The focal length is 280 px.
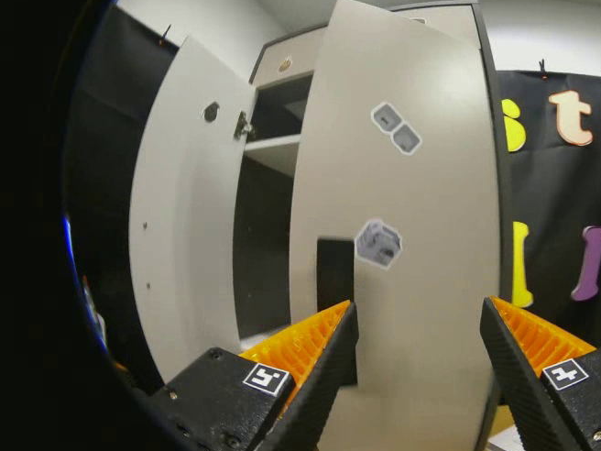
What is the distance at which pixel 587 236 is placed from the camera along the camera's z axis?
0.502 meters

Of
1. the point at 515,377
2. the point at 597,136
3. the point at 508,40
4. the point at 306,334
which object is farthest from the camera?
the point at 508,40

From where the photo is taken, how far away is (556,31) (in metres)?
0.528

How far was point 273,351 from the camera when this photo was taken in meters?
0.108

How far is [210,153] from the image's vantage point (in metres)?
0.495

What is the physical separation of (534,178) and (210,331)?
1017mm

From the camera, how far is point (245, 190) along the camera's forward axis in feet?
1.969

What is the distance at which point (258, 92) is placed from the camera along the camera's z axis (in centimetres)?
57.3

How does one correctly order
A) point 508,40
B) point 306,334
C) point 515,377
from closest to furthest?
point 515,377, point 306,334, point 508,40

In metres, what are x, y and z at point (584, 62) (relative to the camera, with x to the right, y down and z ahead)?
(1.100, -0.826, 0.461)

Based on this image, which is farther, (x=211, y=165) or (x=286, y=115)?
(x=286, y=115)

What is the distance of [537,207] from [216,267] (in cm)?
89.7

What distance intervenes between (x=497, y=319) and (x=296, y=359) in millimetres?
94

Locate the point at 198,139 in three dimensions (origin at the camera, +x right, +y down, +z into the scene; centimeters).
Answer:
(-20.8, -16.5, 46.2)

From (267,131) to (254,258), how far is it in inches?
13.01

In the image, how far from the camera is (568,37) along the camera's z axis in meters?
0.490

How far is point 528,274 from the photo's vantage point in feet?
1.991

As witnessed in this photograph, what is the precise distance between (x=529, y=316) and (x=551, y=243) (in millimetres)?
797

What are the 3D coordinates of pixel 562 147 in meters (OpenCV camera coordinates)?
(0.829, -0.297, 0.561)

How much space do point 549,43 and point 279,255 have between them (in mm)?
1491

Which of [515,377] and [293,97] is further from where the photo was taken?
[293,97]

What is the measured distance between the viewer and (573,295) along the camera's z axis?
20.26 inches
